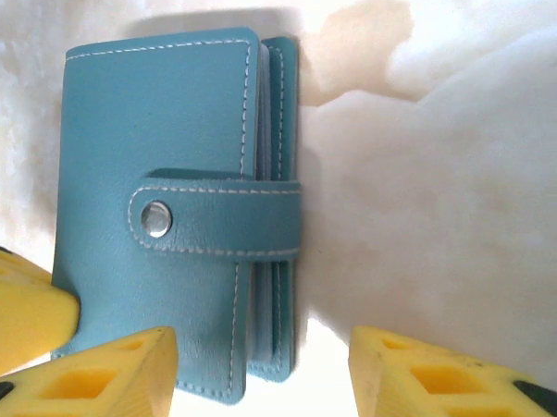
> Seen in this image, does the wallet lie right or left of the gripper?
left
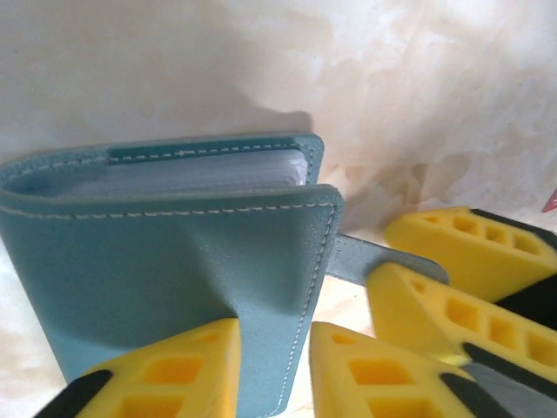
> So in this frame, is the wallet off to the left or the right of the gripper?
left
